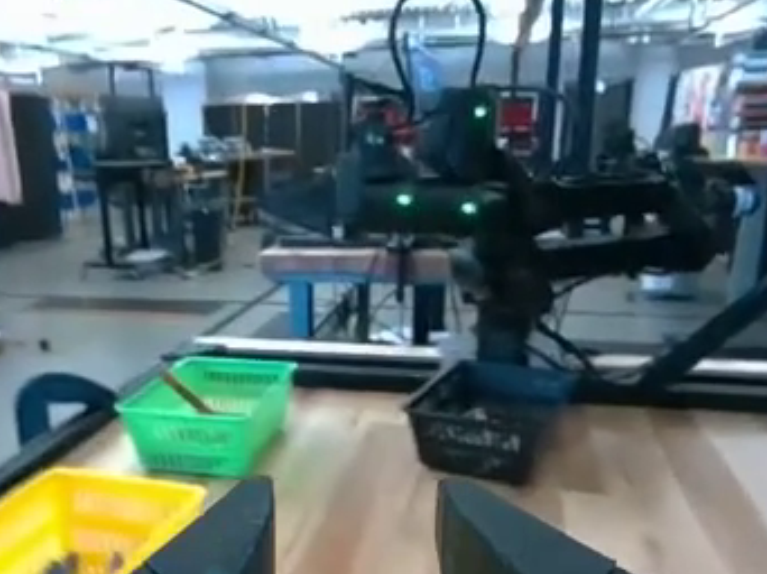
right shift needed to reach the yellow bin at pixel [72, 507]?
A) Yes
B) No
B

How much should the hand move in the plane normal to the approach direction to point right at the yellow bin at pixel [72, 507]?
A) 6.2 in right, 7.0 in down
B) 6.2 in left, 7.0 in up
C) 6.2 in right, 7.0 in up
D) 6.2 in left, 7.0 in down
D

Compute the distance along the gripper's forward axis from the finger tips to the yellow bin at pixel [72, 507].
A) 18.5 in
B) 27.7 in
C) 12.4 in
C

